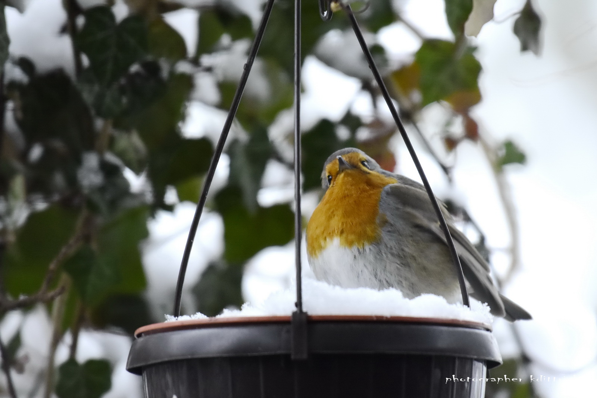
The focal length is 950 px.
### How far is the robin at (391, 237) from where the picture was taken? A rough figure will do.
about 46 centimeters

